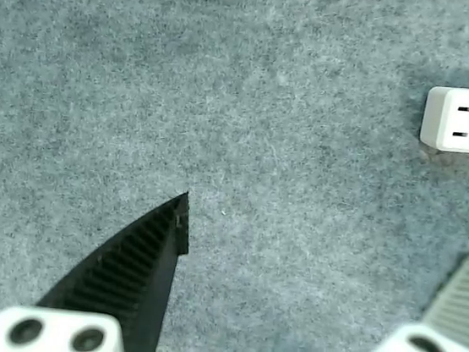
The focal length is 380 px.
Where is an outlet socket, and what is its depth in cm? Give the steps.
Position in the image: (450, 118)
Edge pixels: (446, 151), (451, 87)
Size in the image = sqrt((451 - 446)^2 + (151 - 87)^2) = 64 px
True size: about 2.9 cm
Distance from the camera = focal length * true size / size in the image = 380 * 2.9 / 64 = 17.2 cm
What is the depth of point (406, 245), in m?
0.21
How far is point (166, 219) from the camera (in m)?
0.12
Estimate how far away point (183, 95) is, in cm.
21.5
